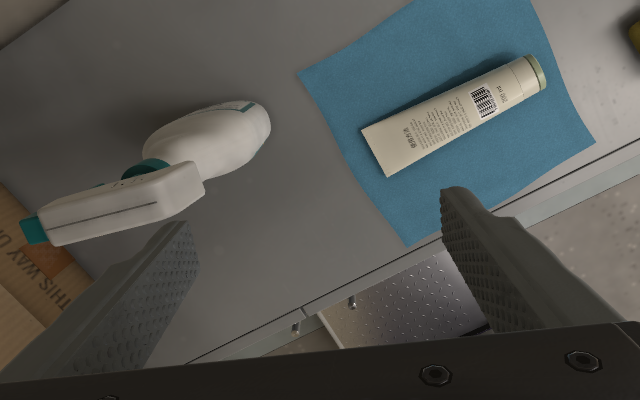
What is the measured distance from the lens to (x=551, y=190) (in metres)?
0.516

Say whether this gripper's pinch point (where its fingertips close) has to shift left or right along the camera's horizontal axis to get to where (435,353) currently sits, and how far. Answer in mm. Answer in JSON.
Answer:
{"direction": "right", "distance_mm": 20}

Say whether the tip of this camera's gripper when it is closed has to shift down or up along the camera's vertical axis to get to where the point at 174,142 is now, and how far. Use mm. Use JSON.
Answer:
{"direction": "up", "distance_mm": 56}

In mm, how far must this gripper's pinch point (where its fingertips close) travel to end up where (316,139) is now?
328

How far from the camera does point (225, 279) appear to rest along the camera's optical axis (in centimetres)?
56.4

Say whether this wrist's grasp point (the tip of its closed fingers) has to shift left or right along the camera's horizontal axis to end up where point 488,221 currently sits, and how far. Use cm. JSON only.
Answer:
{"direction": "right", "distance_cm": 5.4}

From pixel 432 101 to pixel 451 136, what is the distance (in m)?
0.042

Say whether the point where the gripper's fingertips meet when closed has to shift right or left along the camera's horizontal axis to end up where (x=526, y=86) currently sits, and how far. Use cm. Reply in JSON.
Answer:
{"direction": "right", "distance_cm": 20.3}

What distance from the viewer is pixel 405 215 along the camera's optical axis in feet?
1.734

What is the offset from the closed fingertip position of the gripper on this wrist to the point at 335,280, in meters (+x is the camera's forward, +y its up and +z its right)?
(0.374, -0.088, 0.021)

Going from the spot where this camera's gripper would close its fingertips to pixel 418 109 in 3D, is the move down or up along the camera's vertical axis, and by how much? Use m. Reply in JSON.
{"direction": "up", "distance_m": 0.108}

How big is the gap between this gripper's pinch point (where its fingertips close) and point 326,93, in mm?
327

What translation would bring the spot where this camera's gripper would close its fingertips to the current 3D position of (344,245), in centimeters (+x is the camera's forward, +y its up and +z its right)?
(35.9, -4.2, 3.1)

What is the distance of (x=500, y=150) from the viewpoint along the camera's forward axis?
0.500 m

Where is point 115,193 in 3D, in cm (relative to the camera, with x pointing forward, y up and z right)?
(24.6, 0.4, -11.2)

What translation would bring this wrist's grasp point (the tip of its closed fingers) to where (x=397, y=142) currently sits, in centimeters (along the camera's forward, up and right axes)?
(30.1, 7.5, 8.6)

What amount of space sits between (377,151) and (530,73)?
168 millimetres

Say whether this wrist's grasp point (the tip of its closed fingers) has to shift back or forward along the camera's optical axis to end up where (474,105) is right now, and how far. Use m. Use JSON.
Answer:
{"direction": "forward", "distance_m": 0.265}

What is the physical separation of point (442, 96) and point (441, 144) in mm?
51

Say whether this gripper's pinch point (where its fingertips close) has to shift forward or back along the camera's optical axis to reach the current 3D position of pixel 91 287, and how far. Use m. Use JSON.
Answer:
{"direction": "back", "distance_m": 0.051}
